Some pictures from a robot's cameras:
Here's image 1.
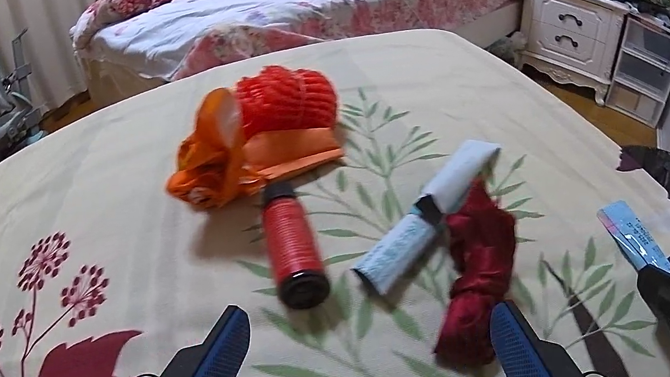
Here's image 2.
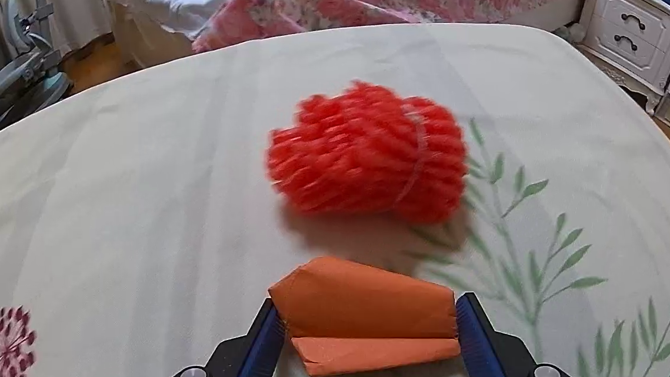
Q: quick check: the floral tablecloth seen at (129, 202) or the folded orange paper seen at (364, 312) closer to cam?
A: The folded orange paper.
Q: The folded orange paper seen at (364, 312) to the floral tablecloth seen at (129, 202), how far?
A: 5.6 inches.
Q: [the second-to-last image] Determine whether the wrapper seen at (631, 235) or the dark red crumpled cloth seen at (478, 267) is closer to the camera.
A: The dark red crumpled cloth.
